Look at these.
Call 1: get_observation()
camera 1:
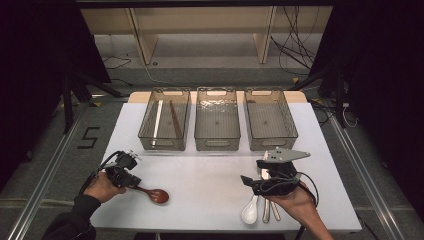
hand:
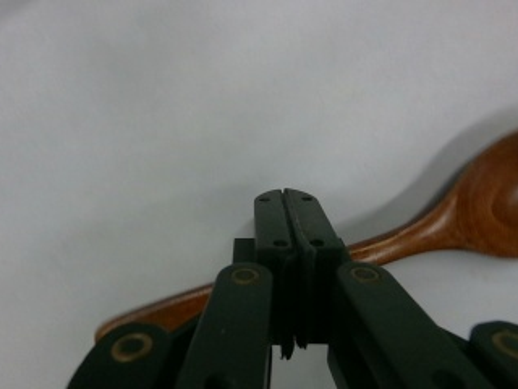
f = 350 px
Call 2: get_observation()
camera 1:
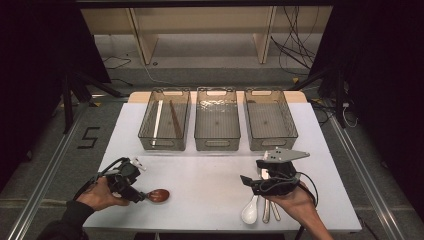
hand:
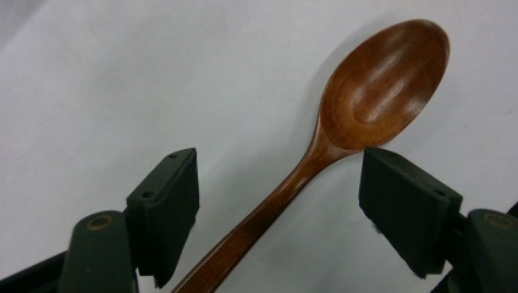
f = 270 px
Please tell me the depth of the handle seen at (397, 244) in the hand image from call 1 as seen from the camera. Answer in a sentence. That's 115 mm.
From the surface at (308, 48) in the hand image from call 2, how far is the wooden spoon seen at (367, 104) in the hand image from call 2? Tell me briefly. 39 mm
